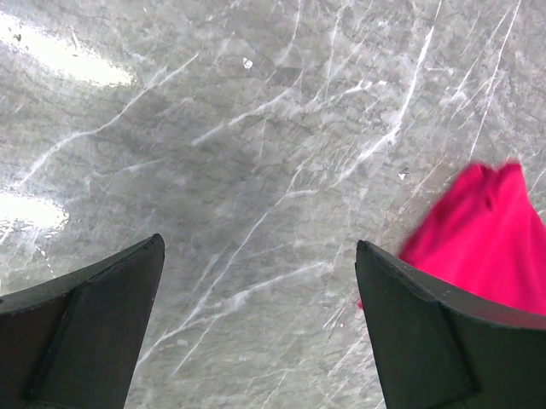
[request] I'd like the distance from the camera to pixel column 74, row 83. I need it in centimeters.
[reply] Close to 18.9 cm.
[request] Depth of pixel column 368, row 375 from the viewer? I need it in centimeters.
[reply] Its depth is about 37.3 cm.
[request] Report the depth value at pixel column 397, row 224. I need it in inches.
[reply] 12.9 in or so.
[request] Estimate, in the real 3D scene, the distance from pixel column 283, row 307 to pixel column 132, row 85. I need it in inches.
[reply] About 8.3 in apart.
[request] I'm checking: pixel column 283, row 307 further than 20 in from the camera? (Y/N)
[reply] N
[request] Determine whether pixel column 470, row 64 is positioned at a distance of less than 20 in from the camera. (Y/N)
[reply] Y
